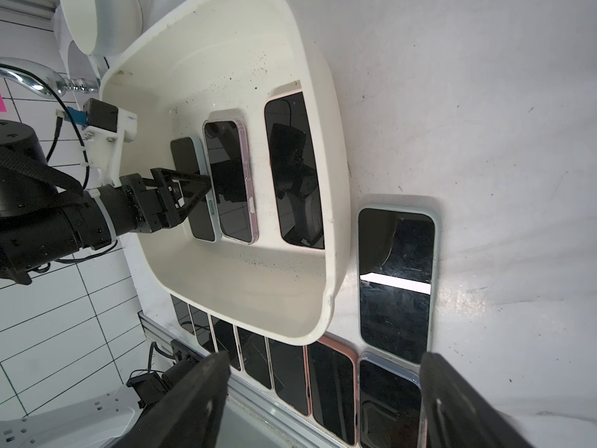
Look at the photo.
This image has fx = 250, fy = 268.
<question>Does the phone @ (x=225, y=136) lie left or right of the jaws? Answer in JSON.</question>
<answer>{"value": "left"}</answer>
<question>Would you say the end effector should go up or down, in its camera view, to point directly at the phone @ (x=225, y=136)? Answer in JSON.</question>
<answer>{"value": "up"}</answer>
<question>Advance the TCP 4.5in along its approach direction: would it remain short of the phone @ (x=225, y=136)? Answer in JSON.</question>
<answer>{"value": true}</answer>
